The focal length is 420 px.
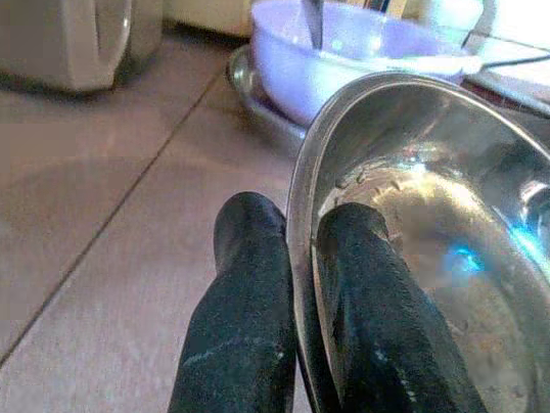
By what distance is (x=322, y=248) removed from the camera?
0.280 ft

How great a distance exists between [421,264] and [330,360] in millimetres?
99

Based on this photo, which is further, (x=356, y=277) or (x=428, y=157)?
(x=428, y=157)

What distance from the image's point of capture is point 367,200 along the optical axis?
15.2 centimetres

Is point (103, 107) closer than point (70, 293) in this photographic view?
No

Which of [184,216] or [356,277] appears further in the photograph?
[184,216]

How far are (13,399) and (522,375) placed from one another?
16.9 cm

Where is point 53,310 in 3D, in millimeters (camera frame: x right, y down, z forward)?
(-79, 37, 147)

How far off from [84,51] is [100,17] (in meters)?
0.021

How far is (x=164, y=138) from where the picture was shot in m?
0.243

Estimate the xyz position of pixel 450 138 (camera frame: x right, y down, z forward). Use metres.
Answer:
(0.071, -0.028, 0.168)

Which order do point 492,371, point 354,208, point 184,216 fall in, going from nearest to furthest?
1. point 354,208
2. point 492,371
3. point 184,216

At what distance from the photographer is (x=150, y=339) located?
144 millimetres

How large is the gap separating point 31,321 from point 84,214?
5.7cm

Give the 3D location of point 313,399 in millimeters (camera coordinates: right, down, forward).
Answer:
(6, 32, 68)

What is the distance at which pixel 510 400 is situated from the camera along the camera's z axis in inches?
5.49

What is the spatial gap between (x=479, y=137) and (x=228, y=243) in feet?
0.424

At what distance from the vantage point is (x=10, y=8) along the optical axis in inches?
8.54

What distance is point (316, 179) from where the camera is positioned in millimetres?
98

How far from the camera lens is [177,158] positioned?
0.231m

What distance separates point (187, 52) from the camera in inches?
13.29

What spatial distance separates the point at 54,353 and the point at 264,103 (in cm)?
17.5

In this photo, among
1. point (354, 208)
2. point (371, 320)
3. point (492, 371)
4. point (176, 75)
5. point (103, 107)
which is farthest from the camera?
point (176, 75)
